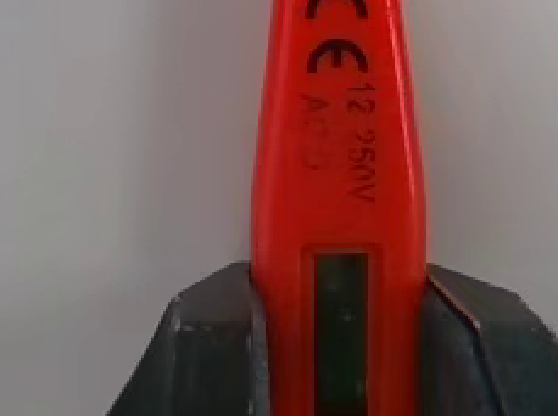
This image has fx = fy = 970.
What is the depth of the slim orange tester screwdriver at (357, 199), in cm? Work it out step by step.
Real size ~ 1.5 cm
Opposite edges: (254, 199), (422, 199)
Apparent size = 422 - 254 = 168 px
Depth = focal length * real size / apparent size = 970 * 1.5 / 168 = 8.7 cm
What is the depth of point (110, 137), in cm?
9.2
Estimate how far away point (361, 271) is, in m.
0.09
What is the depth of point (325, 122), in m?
0.09
